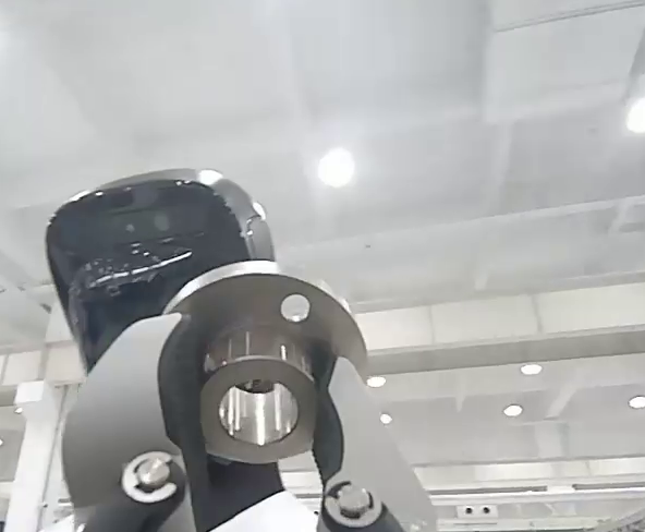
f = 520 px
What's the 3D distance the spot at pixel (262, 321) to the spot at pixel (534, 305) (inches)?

277.9

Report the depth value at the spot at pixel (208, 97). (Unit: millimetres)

4542

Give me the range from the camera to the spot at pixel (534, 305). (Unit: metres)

6.687

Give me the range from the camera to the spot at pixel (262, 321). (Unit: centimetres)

13.4

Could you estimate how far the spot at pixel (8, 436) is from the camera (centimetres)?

665.9

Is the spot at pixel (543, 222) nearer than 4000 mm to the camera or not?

No

